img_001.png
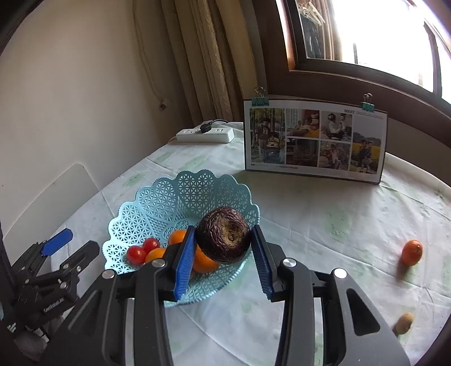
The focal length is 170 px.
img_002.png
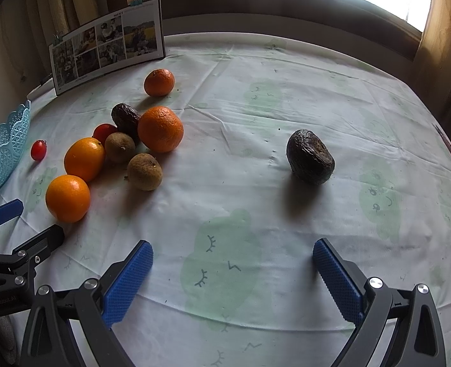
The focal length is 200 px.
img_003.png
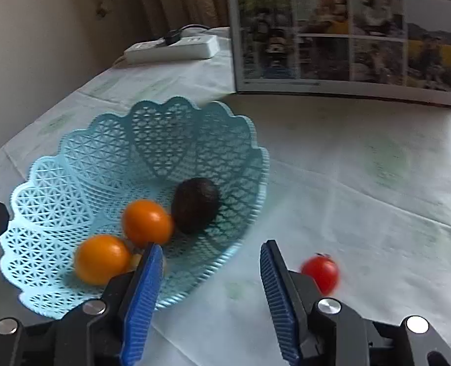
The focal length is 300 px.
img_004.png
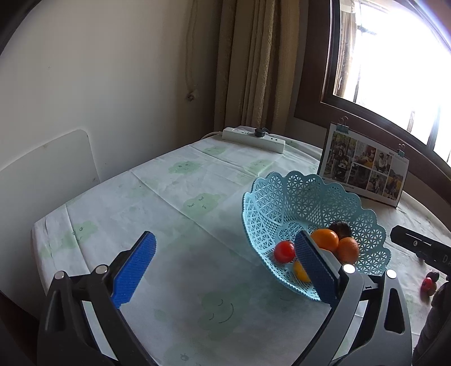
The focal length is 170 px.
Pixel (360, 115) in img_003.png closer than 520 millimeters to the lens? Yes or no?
yes
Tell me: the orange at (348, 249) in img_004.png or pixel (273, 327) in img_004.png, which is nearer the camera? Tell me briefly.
Pixel (273, 327) in img_004.png, it seems.
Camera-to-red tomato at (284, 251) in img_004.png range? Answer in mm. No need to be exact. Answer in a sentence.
I'd say 176 millimeters.
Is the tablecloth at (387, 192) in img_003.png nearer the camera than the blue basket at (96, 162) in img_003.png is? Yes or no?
yes
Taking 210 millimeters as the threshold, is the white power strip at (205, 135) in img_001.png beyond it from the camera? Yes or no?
yes
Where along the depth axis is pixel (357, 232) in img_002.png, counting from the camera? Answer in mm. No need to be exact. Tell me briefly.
Roughly 110 millimeters.
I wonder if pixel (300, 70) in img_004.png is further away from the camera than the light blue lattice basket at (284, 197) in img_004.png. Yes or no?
yes
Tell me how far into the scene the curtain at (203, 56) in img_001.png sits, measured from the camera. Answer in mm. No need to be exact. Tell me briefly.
Roughly 595 millimeters.
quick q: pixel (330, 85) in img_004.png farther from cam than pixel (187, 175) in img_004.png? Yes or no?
yes
